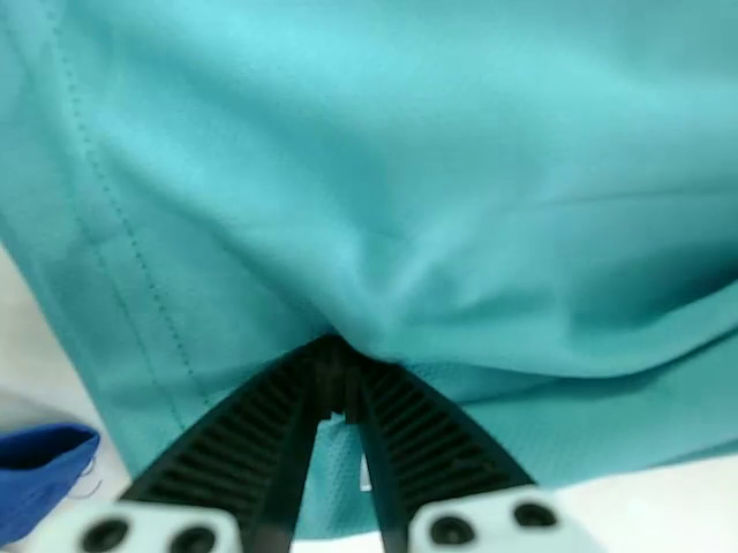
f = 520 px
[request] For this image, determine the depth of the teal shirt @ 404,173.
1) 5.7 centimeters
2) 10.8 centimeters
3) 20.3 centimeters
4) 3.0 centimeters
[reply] 2
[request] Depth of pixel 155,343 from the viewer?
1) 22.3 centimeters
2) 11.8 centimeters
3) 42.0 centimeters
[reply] 2
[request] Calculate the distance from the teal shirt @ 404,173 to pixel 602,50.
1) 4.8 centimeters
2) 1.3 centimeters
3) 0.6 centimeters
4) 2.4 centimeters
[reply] 1
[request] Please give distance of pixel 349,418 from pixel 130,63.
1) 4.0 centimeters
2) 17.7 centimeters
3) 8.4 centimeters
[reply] 3
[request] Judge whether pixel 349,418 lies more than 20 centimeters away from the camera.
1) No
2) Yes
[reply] 1
